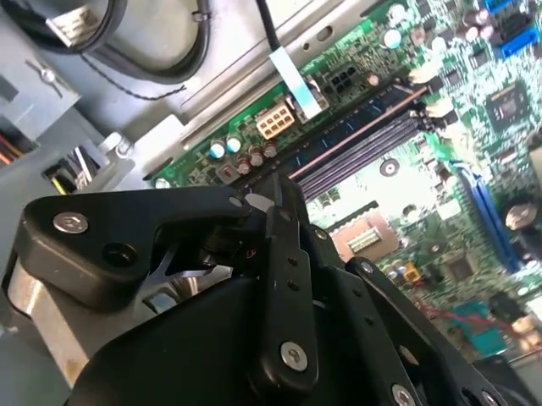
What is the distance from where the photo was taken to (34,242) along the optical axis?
0.206 feet

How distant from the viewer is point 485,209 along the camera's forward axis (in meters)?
0.21

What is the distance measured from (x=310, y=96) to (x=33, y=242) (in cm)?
13.3

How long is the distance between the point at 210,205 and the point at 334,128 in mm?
99

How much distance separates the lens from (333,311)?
0.09 metres

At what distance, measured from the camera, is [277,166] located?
0.19 meters

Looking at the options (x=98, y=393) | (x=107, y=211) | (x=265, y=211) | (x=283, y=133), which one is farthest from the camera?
(x=283, y=133)

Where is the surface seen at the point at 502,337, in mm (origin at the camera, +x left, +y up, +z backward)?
(-170, -99, -242)

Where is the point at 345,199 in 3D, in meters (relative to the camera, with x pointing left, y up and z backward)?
(-0.048, 0.002, -0.214)

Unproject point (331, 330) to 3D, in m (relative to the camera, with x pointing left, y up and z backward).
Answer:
(-0.015, -0.031, -0.081)

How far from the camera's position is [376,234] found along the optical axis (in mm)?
228

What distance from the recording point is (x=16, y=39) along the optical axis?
4.97 inches

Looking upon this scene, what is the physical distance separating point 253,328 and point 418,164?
0.17 meters

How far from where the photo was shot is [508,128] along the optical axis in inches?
7.73

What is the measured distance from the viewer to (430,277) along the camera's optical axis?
24.8cm

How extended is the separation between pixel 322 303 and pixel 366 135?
0.406 ft

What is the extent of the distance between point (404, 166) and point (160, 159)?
150mm

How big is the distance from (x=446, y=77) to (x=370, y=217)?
0.303ft

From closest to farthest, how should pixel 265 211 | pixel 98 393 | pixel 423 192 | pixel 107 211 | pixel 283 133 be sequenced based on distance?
pixel 98 393 → pixel 107 211 → pixel 265 211 → pixel 283 133 → pixel 423 192

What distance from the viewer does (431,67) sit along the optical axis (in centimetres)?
16.4

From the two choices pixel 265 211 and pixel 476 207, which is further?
pixel 476 207

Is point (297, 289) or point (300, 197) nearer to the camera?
point (297, 289)

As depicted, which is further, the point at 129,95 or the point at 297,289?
the point at 129,95
